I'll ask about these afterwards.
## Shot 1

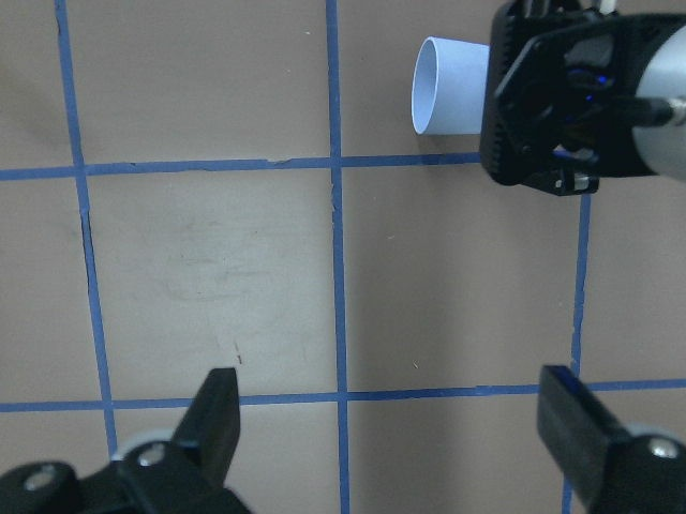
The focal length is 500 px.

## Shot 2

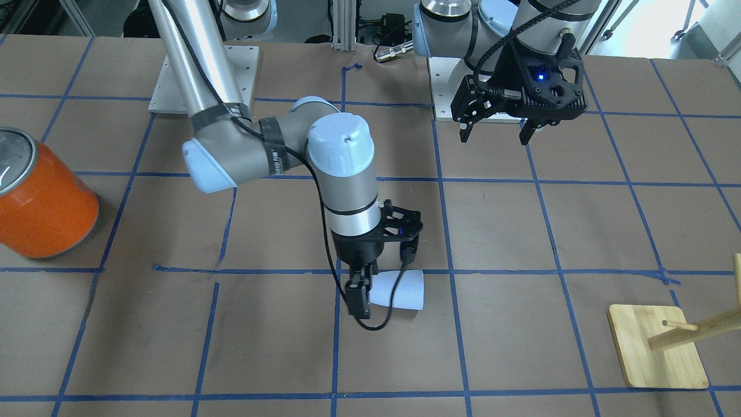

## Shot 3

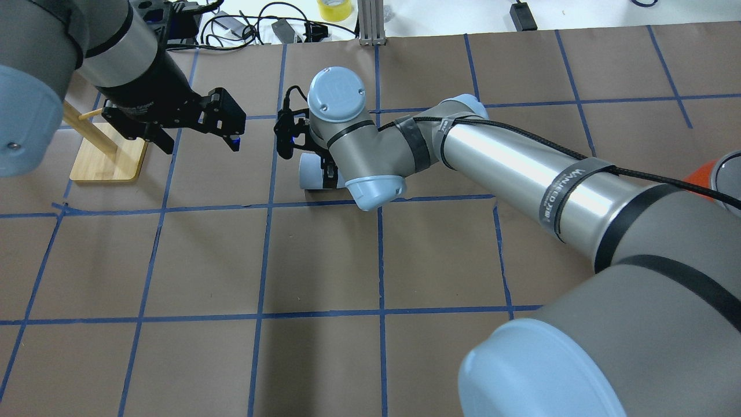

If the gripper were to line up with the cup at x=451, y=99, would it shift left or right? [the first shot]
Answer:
right
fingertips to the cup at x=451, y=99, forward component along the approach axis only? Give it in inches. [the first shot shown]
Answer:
10 inches
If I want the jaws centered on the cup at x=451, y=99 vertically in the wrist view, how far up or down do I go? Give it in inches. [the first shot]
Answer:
up: 4 inches
